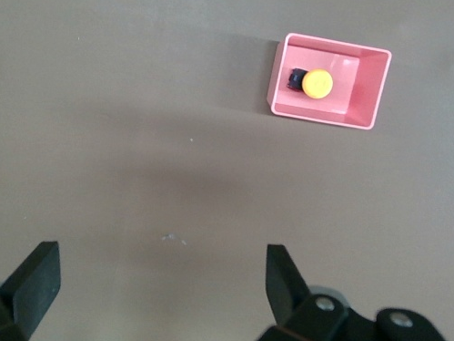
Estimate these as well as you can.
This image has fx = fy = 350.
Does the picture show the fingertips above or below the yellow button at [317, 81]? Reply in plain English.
The fingertips appear below the yellow button at [317, 81] in the picture.

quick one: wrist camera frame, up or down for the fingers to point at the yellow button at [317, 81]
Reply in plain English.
To aim directly at the yellow button at [317, 81], the end effector must shift, in its own camera frame, up.

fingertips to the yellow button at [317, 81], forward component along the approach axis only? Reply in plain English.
The approach-axis offset between the TCP and the yellow button at [317, 81] is 0.302 m.

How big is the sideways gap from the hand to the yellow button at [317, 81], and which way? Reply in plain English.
Laterally, the yellow button at [317, 81] lies away from the gripper tips by 0.180 m right.

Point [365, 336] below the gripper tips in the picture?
Yes.

